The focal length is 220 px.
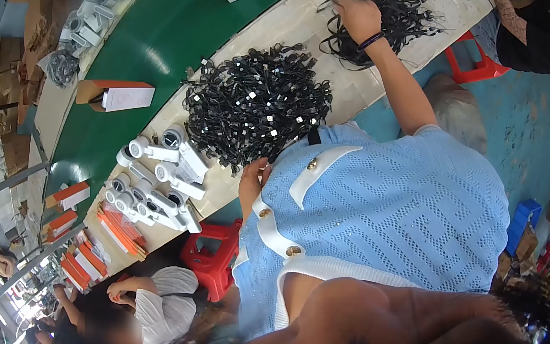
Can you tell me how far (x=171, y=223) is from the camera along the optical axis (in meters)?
0.66

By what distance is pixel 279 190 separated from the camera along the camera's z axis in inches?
11.53

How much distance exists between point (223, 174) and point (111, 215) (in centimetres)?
52.2

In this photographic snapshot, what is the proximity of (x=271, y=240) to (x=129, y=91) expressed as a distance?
52.6cm

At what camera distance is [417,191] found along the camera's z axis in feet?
0.52

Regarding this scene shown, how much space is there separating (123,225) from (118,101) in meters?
0.49

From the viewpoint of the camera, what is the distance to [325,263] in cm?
19.3

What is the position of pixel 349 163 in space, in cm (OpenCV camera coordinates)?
(7.9, -0.8, 22.0)

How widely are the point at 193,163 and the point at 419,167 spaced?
0.56 m

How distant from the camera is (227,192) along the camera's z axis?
0.62 meters

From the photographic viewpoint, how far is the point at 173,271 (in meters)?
0.96

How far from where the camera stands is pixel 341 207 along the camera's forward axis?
0.714 feet

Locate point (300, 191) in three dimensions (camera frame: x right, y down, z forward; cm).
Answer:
(3.0, 2.3, 25.7)

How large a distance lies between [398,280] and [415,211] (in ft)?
0.19

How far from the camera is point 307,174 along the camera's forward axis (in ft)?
0.82

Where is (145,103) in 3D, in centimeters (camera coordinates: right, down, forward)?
(-38.1, -20.2, 54.6)

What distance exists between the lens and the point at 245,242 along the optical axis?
1.042 feet
